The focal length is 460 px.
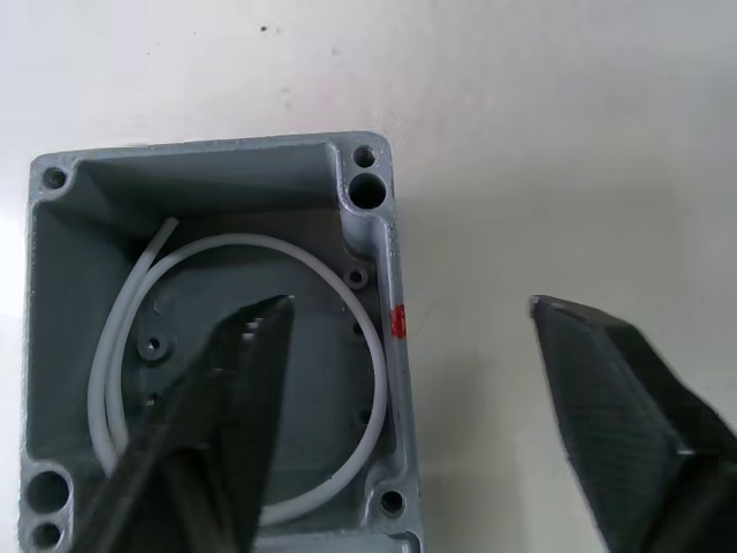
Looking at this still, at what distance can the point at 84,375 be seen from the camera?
3.83 inches

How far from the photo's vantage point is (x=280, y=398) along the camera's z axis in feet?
0.283

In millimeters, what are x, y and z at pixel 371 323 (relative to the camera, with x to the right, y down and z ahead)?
(0, 12, 111)

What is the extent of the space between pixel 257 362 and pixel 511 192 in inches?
3.79

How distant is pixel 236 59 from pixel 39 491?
0.124 m

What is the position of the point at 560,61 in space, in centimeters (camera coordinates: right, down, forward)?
(6.1, -6.8, 14.3)

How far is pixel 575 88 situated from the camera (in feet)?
0.468

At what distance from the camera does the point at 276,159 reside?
102mm

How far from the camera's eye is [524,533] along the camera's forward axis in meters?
0.104

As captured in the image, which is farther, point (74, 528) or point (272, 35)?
point (272, 35)

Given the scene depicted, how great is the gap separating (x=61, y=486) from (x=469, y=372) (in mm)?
94

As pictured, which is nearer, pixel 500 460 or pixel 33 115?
pixel 500 460

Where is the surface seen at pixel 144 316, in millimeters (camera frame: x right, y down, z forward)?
(-56, 10, 111)

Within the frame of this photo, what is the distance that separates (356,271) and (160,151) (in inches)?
2.01

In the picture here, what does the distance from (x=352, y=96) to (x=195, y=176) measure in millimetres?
65

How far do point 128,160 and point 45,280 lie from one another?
0.098ft

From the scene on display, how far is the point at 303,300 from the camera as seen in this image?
113 mm

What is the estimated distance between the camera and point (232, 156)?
99 millimetres

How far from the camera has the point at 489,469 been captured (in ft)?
0.350

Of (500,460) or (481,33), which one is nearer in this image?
(500,460)

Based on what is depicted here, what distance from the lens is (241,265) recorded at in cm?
11.4
